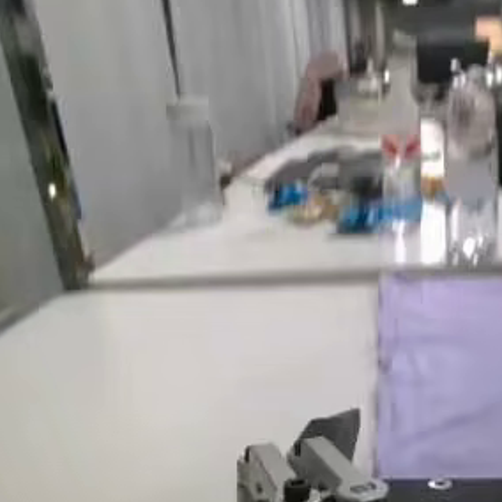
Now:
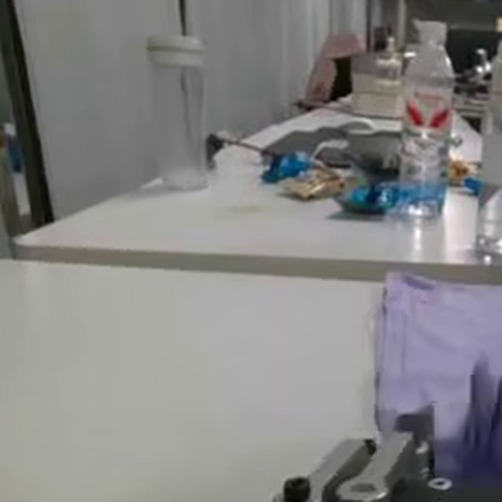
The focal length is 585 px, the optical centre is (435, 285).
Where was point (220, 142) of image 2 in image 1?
[228, 178]
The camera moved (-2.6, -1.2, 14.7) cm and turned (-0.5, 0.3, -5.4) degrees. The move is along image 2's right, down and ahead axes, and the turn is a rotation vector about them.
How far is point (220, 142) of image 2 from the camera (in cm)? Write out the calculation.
Same point in image 1: (228, 178)
Lens distortion: small
Corrected for the turn = (228, 178) rotated by (0.5, -0.3, 5.4) degrees = (235, 153)
Parallax in x = 235 - 220 = 15 px
Pixels from centre = 235 - 435 = -200 px
Depth = (focal length · move right - pixels from centre · move ahead) / parallax = (585 · (-2.6) - (-200) · 14.7) / 15 = (-1521 - (-2940)) / 15 = 1419 / 15 = 94.6 cm
